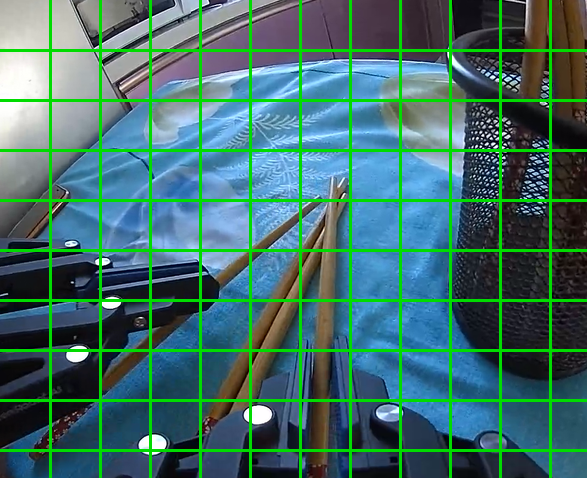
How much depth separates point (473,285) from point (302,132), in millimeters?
144 millimetres.
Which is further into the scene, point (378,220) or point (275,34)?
Point (275,34).
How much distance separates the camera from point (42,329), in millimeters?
85 millimetres.
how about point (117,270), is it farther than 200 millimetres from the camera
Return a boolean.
False
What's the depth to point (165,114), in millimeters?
380 millimetres.
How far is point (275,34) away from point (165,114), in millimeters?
614 millimetres.
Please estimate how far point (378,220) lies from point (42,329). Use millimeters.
155 millimetres.
